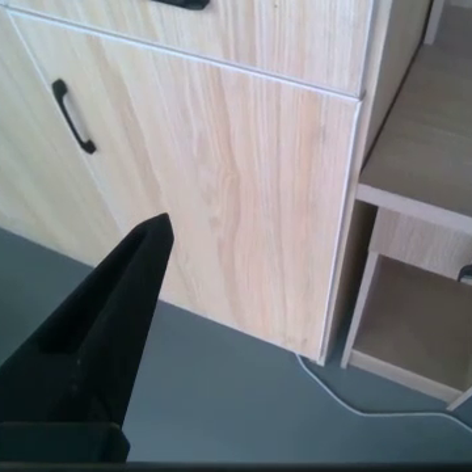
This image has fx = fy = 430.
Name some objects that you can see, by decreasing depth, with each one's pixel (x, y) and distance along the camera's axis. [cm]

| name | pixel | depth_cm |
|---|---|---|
| black object | [59, 88] | 58.8 |
| light wood cabinet | [248, 172] | 58.6 |

